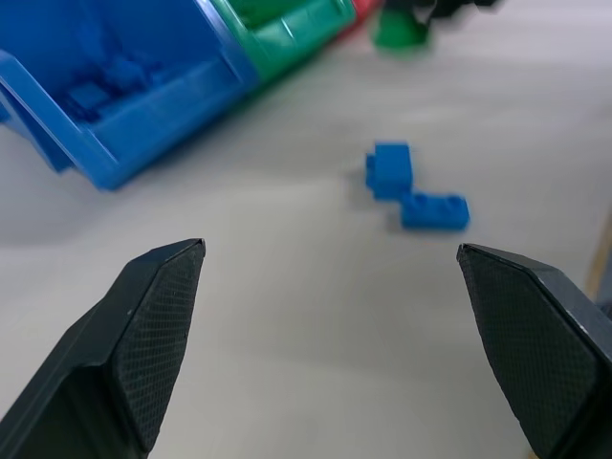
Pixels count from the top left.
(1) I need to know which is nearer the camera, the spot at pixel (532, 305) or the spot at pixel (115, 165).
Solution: The spot at pixel (532, 305)
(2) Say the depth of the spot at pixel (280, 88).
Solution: 29.3 cm
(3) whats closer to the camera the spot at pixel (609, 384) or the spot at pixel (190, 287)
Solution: The spot at pixel (609, 384)
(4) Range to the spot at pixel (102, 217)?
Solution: 21.1 cm
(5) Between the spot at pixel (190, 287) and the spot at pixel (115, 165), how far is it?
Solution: 14.4 cm
